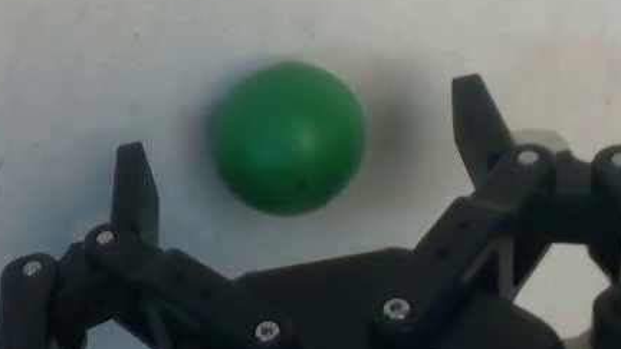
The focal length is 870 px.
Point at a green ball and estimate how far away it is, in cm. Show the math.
Location: (289, 141)
Edge pixels: (289, 63), (289, 214)
Size in pixels = 214 - 63 = 151 px
True size: about 4.2 cm
Distance from the camera = focal length * true size / size in pixels = 870 * 4.2 / 151 = 24.2 cm
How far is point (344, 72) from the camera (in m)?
0.26
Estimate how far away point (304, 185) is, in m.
0.24
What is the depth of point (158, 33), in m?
0.25
